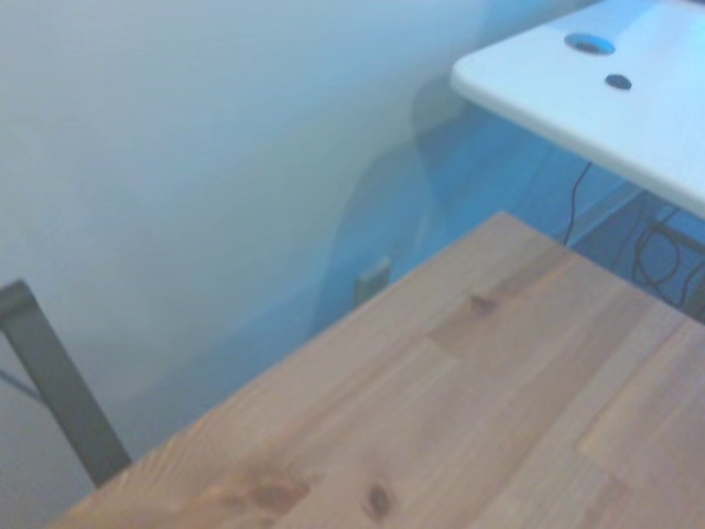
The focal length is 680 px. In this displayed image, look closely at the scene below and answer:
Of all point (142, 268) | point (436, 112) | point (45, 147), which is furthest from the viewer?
point (436, 112)

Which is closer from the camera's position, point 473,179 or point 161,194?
point 161,194

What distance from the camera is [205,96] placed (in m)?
0.70

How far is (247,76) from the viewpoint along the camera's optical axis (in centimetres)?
73.3

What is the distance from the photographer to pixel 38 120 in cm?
58.9

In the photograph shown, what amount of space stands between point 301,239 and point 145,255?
0.26 meters

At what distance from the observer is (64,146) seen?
617 millimetres

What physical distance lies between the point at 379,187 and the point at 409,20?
0.25 metres

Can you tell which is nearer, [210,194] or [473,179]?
[210,194]

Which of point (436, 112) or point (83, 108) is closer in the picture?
point (83, 108)

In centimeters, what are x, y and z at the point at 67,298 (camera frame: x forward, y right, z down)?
(69.9, -28.9, 3.1)

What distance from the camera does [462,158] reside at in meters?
1.18

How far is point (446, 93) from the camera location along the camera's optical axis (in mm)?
1040

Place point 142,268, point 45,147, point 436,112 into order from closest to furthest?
point 45,147 < point 142,268 < point 436,112

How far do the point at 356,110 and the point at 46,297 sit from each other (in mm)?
449

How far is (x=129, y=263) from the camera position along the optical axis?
0.74 m

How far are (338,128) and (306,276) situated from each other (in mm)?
229

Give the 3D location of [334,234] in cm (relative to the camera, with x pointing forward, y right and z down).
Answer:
(100.6, -2.4, -5.0)

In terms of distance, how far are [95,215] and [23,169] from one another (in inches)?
3.61

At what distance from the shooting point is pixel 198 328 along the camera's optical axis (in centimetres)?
87.3

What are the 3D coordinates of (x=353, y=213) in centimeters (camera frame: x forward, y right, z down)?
(101.5, 0.4, -8.2)

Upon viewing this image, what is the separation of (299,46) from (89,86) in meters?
0.25

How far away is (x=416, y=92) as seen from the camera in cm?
98.0
